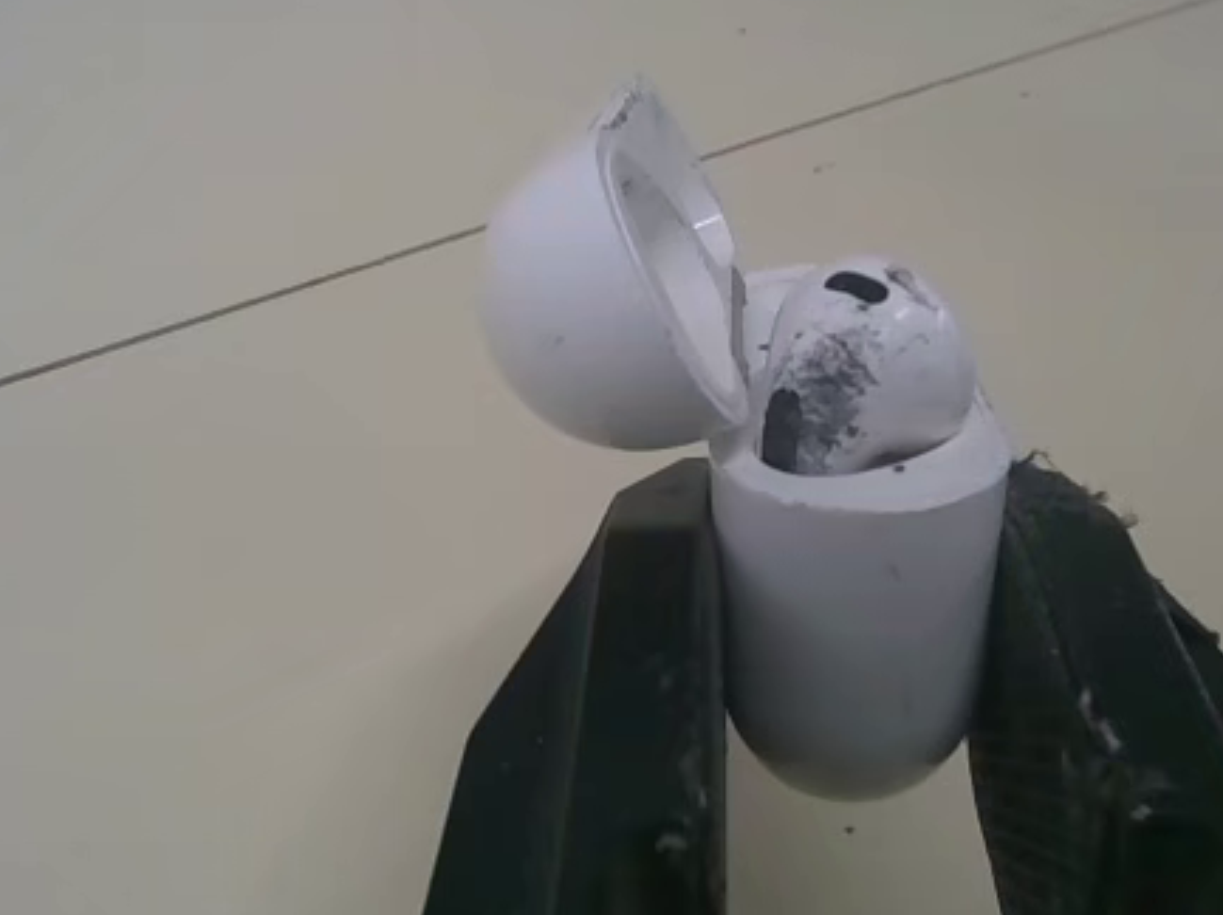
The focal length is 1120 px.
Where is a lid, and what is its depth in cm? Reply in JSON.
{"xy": [611, 280], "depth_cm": 6.6}
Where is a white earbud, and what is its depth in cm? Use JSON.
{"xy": [868, 365], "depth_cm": 7.0}
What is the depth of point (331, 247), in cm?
25.4
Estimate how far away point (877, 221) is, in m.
0.28
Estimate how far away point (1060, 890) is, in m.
0.07
